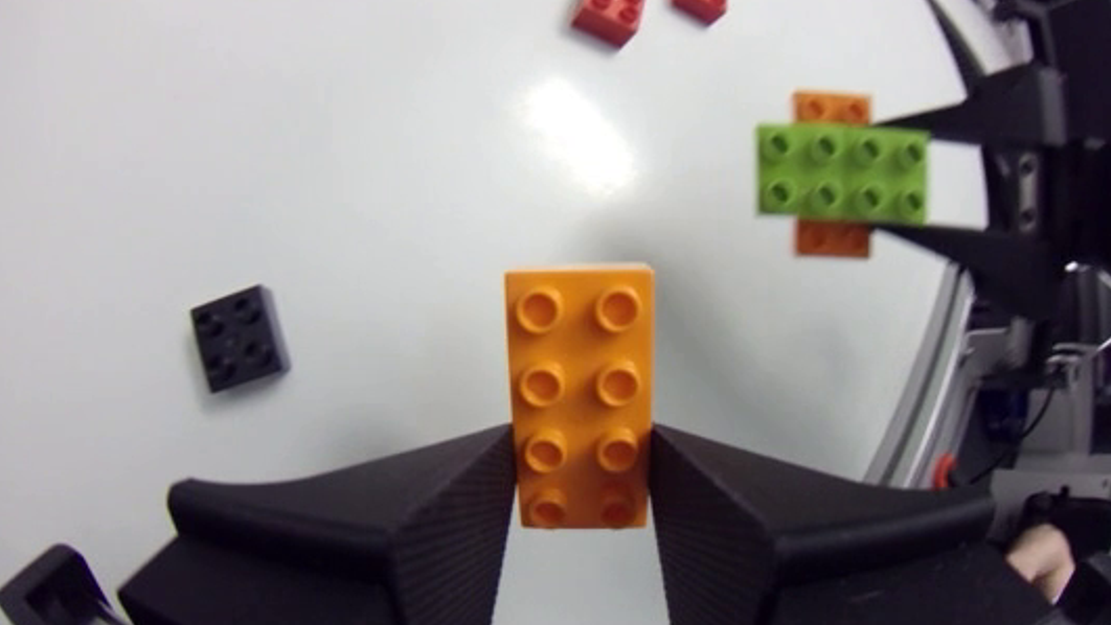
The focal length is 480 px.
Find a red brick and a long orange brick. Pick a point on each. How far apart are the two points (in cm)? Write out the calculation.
Red brick: at (609, 7), depth ≈ 20.9 cm
Long orange brick: at (582, 387), depth ≈ 10.2 cm
Difference across the image ≈ 17.3 cm
Depth difference = 20.9 − 10.2 = 10.7 cm
Distance = √(difference across the image² + depth difference²) = √(17.3² + 10.7²) = 20.3 cm
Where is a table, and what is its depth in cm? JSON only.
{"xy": [350, 157], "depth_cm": 17.3}
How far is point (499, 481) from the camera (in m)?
0.090
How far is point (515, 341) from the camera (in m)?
0.101
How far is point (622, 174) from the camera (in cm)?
22.4
